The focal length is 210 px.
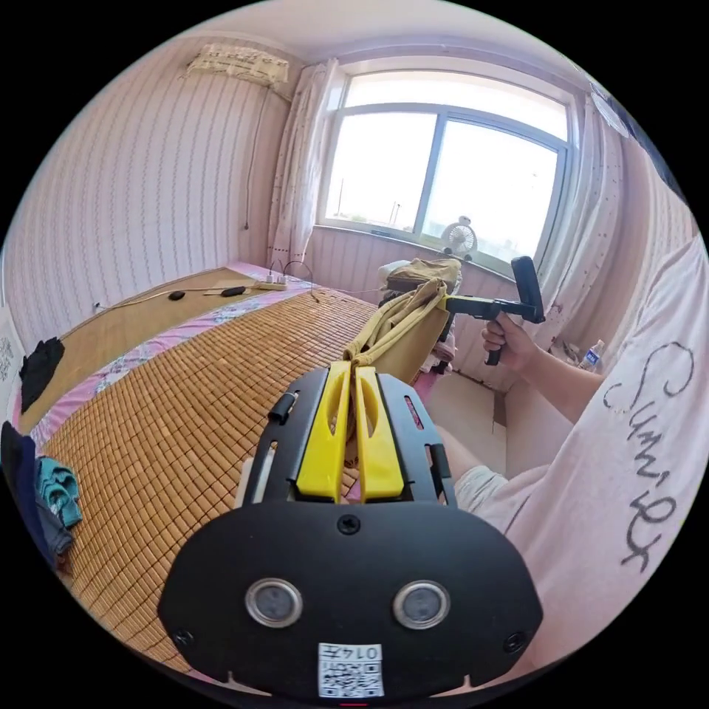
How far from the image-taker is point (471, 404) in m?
1.957

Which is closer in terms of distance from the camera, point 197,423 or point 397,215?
point 197,423

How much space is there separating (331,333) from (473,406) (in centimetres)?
166.3

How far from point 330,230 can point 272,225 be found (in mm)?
843

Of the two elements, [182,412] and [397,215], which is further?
[397,215]

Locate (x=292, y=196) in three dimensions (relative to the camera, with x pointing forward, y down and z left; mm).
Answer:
(1984, -1998, 812)

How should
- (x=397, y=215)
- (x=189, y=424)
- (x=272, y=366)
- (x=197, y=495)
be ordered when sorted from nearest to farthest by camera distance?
(x=197, y=495) < (x=189, y=424) < (x=272, y=366) < (x=397, y=215)

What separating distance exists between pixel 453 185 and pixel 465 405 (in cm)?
223.4

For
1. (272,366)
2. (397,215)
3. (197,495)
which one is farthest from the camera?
(397,215)

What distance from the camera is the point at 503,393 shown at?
214.1 centimetres

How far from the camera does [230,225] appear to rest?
6.425 feet

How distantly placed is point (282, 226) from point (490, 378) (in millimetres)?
3166

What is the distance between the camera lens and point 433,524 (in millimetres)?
46

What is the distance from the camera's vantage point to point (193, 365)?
829mm

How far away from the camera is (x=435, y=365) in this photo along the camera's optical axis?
1045 mm

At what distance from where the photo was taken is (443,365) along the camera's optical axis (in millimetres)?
1068

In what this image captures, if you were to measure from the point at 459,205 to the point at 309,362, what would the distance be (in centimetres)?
204.1

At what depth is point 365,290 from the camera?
2.429 meters

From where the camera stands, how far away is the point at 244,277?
1.832m

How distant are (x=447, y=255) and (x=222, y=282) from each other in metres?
2.180

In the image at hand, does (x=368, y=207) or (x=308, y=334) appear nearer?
(x=308, y=334)

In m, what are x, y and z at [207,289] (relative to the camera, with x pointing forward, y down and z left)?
(1.553, -0.656, 1.403)

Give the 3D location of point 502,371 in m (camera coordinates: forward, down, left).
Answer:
(2.003, 0.124, -1.618)
